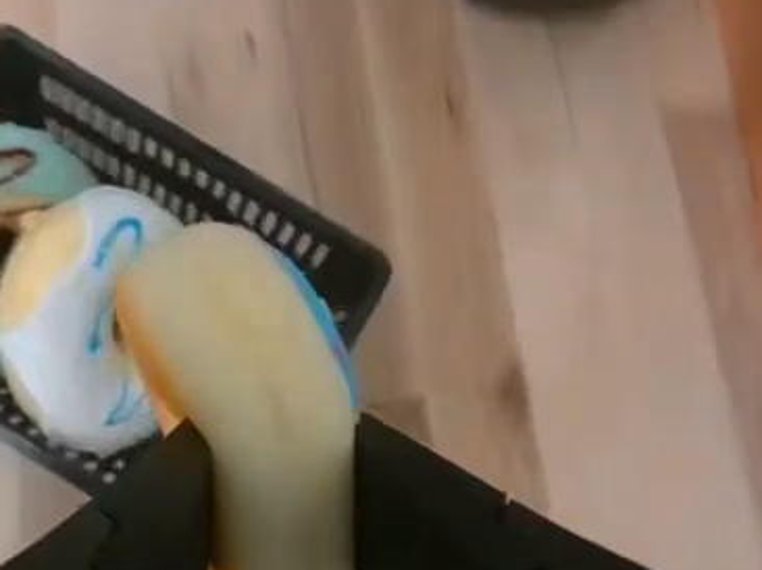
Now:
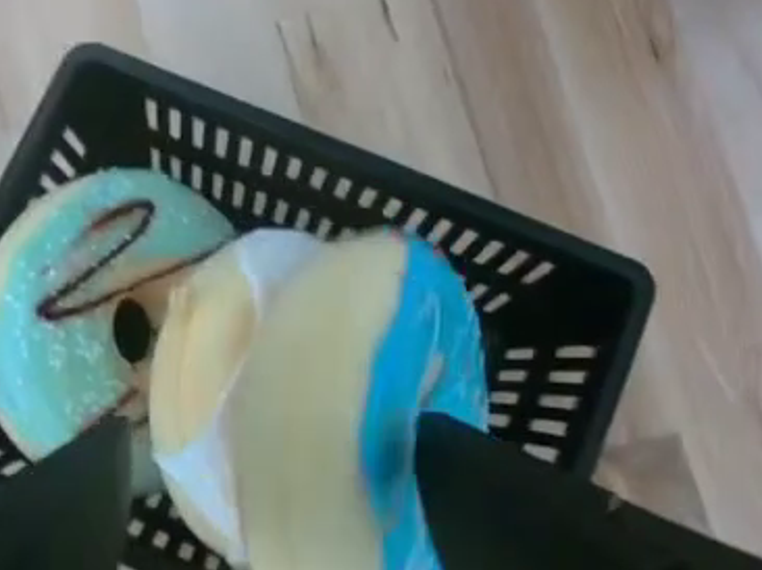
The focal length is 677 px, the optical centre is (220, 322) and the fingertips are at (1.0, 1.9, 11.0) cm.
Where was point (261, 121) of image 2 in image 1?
[129, 108]
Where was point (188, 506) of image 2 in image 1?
[12, 376]
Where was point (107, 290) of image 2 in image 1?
out of view
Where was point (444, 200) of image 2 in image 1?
[254, 188]
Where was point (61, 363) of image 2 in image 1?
out of view
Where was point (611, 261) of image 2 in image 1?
[356, 242]
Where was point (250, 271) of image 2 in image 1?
[87, 212]
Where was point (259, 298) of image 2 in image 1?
[89, 233]
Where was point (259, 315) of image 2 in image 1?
[86, 245]
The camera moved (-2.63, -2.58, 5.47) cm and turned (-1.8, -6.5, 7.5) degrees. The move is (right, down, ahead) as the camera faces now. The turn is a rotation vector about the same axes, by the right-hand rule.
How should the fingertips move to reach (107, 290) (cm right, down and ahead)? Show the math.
Same point in image 1: out of view, so can't triangulate
Estimated depth ≈ 15.9 cm
Right of the camera = (x - centre x) × depth / focal length = (107 - 220) × 15.9 / 677 = -2.7 cm
Down from the camera = (y - centre y) × depth / focal length = (290 - 322) × 15.9 / 677 = -0.8 cm
From the fingertips = (right, down, depth) - fingertips = (-2.7, -0.8, 15.9) - (1.0, 1.9, 11.0) = (-3.7, -2.7, 4.9) cm
Between the fingers? no
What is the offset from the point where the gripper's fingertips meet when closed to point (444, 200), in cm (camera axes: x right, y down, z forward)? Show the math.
Same point in image 1: (254, 188)
Lens distortion: small
With the camera's turn undone = (254, 188) rotated by (1.8, 6.5, -7.5) degrees = (312, 156)
Disparity in x = 312 - 444 = -132 px
Pixels from centre = 312 - 220 = 92 px
Depth = (focal length × move right - pixels from centre × move ahead) / disparity = (677 × (-2.63) - 92 × 5.47) / (-132) = (-1780.51 - 503.24) / (-132) = -2283.75 / (-132) = 17.3 cm
Right of the camera = (x - centre x) × depth / focal length = (444 - 220) × 17.3 / 677 = 5.7 cm
Down from the camera = (y - centre y) × depth / focal length = (200 - 322) × 17.3 / 677 = -3.1 cm
From the fingertips = (right, down, depth) - fingertips = (5.7, -3.1, 17.3) - (1.0, 1.9, 11.0) = (4.7, -5.0, 6.3) cm
Between the fingers? no
